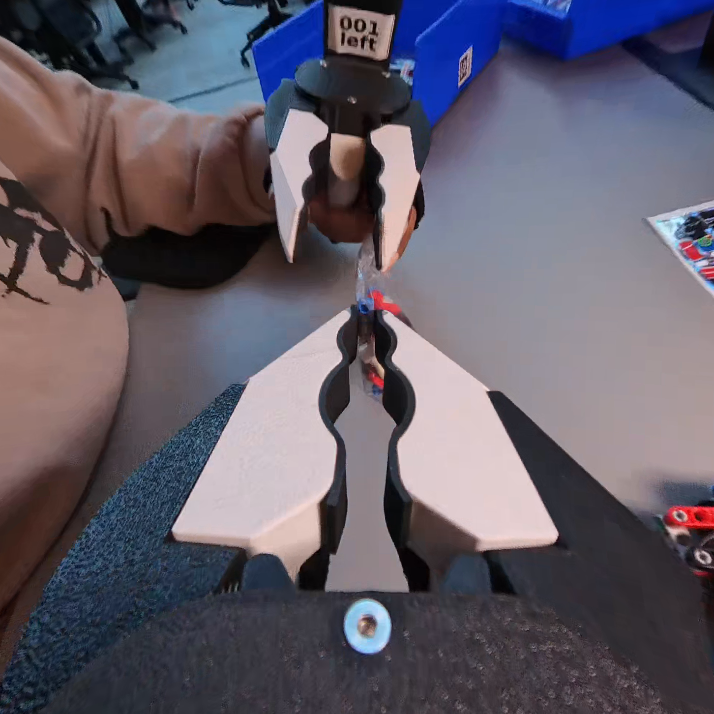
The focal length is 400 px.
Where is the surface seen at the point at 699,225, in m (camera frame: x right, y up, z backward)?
(0.258, 0.099, -0.285)

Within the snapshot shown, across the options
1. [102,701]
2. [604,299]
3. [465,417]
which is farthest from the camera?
[604,299]

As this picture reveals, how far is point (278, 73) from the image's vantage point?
1.575 feet

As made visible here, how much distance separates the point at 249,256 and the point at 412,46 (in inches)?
18.41

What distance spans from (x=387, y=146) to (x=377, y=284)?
11.8 centimetres

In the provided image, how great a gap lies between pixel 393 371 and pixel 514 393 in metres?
0.17

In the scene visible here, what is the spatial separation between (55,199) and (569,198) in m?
0.46

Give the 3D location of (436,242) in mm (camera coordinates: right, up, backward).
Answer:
(71, 101, -342)

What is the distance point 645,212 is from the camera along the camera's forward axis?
0.31m

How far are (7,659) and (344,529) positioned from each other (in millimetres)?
193

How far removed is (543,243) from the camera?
0.31 metres

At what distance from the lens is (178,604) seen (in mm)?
57

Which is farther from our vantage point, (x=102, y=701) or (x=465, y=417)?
(x=465, y=417)

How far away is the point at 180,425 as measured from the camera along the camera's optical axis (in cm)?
28.8

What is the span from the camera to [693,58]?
0.42m

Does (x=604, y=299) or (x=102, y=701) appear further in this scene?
(x=604, y=299)

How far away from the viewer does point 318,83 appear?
0.24 meters

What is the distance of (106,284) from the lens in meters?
0.36

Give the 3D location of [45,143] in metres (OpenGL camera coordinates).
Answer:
(-0.256, 0.177, -0.334)

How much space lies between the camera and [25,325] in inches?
10.74

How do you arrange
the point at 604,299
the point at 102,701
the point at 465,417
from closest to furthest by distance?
1. the point at 102,701
2. the point at 465,417
3. the point at 604,299

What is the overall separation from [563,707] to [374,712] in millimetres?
21
